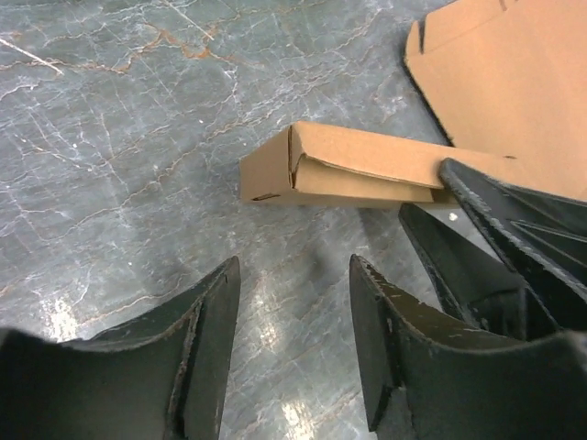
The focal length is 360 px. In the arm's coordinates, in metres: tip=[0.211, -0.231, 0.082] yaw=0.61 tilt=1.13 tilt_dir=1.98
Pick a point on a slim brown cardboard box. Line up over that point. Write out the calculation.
Slim brown cardboard box: pixel (358, 165)
Where the gripper would land: (249, 278)
Error right in the picture ≈ 0.020 m
Error up in the picture ≈ 0.040 m
Picture right, in the arm's axes = (cos(yaw), sin(yaw)) = (cos(0.61), sin(0.61)) = (0.820, 0.573)
Picture up, in the arm's axes = (-sin(yaw), cos(yaw)) = (-0.573, 0.820)
Move = error right · picture right + error up · picture up = 0.020 · (0.820, 0.573) + 0.040 · (-0.573, 0.820) = (-0.007, 0.044) m
New position = tip + move = (0.211, -0.231) + (-0.007, 0.044) = (0.204, -0.187) m
Length of the move = √((-0.007)² + 0.044²) = 0.045 m
Lined up to begin with (within 0.02 m)? 0.045 ≥ 0.02, so no
